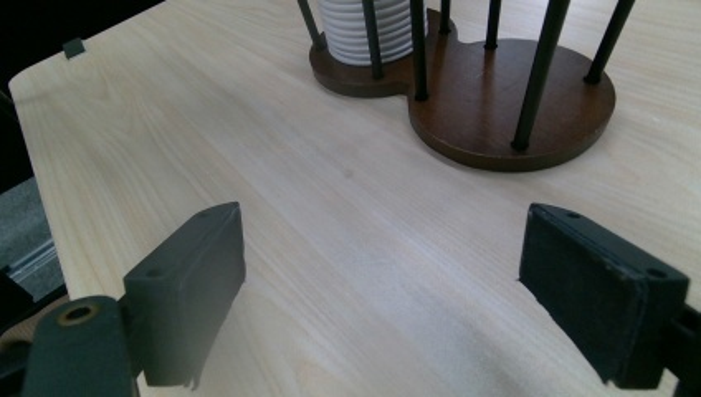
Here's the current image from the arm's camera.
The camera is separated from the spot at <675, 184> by 158 mm.
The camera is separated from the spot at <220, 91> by 282 mm.
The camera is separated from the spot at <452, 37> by 246 mm.
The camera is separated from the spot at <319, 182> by 200 mm.
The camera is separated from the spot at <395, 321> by 144 mm.
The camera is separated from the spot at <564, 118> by 180 mm.
